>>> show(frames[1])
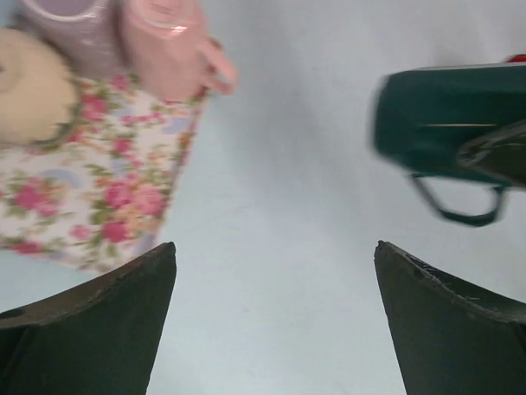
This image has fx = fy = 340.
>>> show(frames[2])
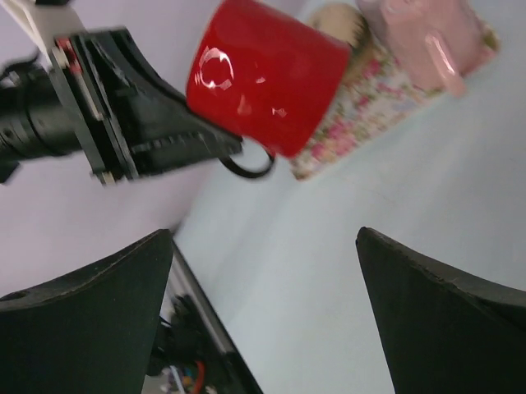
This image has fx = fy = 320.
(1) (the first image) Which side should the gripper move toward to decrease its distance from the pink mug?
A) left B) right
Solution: A)
